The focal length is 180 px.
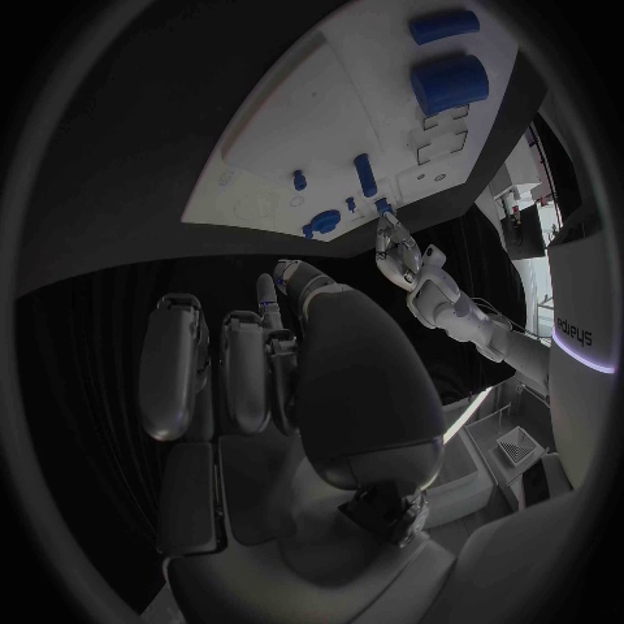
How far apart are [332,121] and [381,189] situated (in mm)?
187

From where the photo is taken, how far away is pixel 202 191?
0.149 meters

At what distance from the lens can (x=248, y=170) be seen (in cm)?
13.4

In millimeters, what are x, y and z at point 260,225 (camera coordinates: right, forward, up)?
(-78, 274, 115)

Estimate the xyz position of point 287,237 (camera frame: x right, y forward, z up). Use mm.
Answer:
(-44, 382, 134)

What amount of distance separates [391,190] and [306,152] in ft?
0.687

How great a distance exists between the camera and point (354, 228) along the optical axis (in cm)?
42.7

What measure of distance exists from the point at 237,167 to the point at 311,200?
14.5 cm

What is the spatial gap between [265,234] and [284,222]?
0.175 feet

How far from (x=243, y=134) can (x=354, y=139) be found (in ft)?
0.333

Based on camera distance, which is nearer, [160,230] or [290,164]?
[290,164]

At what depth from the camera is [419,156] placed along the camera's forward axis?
0.152 meters

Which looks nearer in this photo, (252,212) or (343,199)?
(252,212)

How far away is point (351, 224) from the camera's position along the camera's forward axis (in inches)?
15.47

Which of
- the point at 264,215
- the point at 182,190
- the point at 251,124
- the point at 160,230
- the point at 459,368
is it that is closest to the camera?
the point at 251,124

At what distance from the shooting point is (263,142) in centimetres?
11.0

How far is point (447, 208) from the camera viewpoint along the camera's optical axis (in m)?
0.426

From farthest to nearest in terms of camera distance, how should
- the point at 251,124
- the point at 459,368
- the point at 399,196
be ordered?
the point at 459,368, the point at 399,196, the point at 251,124

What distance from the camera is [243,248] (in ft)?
1.152

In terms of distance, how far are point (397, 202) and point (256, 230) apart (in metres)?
0.292

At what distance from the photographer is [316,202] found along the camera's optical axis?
0.837 feet

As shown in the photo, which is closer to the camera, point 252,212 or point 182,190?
point 182,190

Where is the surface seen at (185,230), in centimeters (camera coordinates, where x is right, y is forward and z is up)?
(-17.3, 20.2, 9.1)
